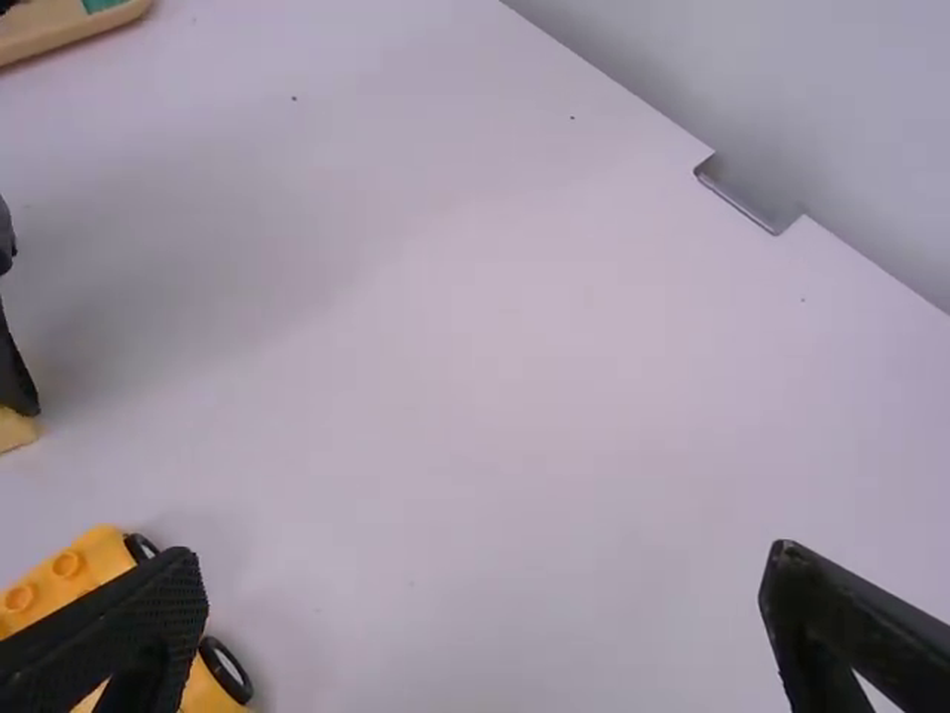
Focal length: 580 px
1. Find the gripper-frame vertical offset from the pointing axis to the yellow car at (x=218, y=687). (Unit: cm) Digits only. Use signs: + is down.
10.4
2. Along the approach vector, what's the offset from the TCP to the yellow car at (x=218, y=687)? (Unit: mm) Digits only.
52
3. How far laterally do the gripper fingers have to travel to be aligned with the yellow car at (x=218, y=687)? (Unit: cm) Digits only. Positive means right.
-8.5
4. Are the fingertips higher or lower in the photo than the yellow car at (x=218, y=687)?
higher
